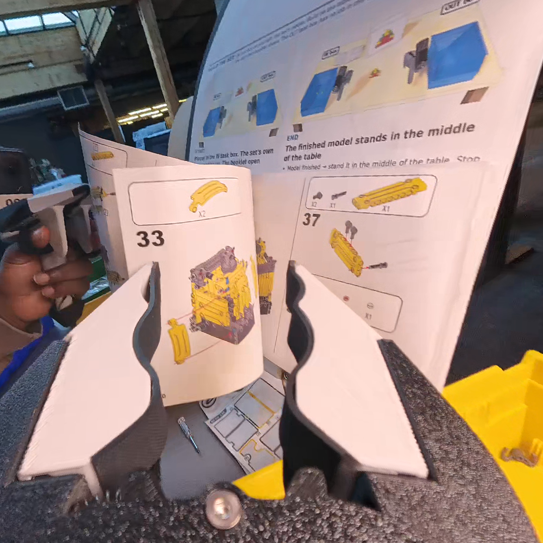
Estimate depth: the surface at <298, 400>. About 74 mm
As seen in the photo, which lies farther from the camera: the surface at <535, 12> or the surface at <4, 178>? The surface at <4, 178>
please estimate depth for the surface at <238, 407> About 401 mm
